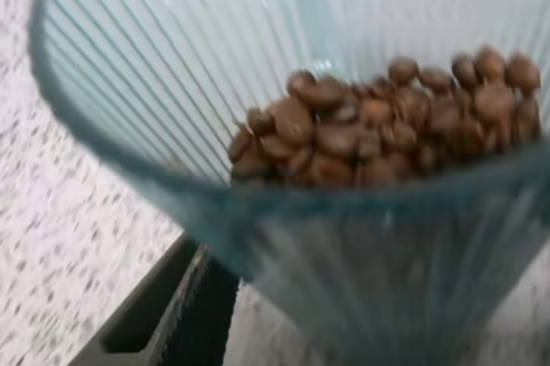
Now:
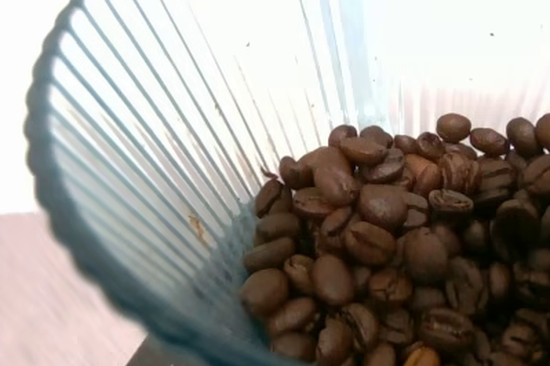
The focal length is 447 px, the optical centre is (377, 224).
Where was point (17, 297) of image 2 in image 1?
out of view
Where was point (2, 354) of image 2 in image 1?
out of view
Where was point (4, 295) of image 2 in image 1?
out of view
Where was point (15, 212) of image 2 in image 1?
out of view
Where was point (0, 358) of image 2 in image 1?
out of view
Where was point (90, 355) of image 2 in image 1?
out of view
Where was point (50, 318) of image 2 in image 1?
out of view
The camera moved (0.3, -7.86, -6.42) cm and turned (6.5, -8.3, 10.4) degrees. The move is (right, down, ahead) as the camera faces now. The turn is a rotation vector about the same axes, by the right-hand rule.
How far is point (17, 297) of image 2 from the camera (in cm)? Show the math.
Match in image 1: out of view, so can't triangulate
Depth by eye ~ 36.9 cm
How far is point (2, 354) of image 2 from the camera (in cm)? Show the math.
Match in image 1: out of view, so can't triangulate
Depth by eye ~ 33.6 cm
